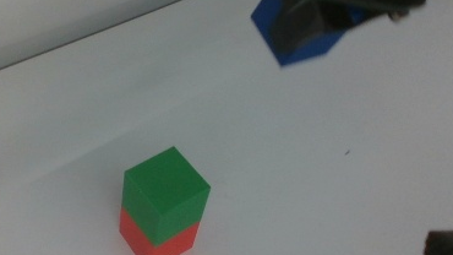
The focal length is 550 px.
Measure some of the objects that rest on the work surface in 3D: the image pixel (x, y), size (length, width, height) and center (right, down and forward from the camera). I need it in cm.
1. green object: [163, 194], [5.2, 5.1, 9.5], [-5.4, 7.5, 45.8] cm

